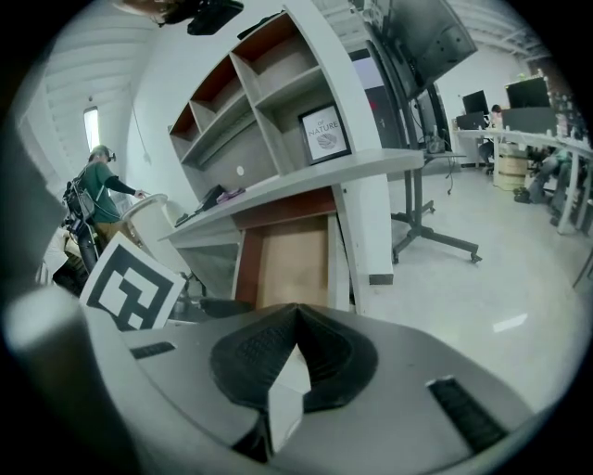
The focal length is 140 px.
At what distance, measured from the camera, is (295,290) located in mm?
238

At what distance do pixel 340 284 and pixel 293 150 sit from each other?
0.538 metres

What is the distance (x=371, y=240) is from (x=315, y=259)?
49.2cm

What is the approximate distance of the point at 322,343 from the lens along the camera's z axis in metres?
0.074

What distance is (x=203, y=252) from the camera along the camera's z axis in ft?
2.347

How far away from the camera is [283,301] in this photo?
242mm

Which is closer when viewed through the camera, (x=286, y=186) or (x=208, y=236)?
(x=286, y=186)

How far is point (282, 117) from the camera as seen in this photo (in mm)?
459

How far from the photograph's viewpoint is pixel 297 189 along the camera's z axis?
13.2 cm

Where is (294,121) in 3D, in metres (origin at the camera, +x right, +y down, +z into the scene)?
(-0.018, -0.427, 0.458)

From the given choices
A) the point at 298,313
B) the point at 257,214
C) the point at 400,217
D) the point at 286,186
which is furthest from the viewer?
the point at 400,217

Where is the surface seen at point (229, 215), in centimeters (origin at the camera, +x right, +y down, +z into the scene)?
(-14.3, -3.3, 26.8)

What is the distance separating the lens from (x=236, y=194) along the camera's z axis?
0.652 metres

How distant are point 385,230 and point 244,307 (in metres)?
0.620

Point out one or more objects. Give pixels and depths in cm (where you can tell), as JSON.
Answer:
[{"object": "wheeled stand", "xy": [431, 237]}, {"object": "desk", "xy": [306, 181], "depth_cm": 12.5}]

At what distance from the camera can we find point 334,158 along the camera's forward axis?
42.6 cm

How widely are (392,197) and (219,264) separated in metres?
2.107

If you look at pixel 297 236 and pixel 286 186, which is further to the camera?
pixel 297 236
